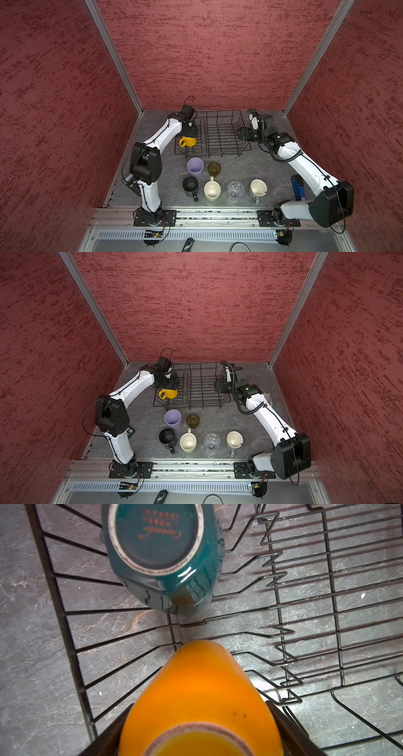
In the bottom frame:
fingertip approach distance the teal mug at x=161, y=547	1.5 centimetres
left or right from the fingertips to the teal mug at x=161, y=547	Left
